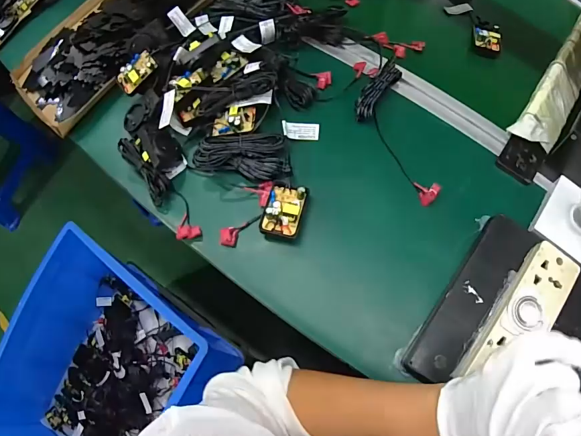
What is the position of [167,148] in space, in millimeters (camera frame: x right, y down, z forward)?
(-147, -82, 464)

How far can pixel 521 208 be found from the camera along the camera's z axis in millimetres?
416

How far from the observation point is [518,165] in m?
0.43

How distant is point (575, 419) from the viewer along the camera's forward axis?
171mm

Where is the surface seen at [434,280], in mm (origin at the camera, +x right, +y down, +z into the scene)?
(146, 64, 400)

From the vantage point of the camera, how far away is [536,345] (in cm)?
21.3

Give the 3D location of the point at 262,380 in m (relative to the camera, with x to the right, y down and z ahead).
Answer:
(-0.031, 0.146, 0.360)

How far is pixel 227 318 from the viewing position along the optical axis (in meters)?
1.34

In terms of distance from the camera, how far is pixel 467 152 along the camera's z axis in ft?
1.47

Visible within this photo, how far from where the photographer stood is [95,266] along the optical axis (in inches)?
35.35

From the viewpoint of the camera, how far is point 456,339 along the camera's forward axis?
35.0cm

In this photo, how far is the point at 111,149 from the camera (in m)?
0.51
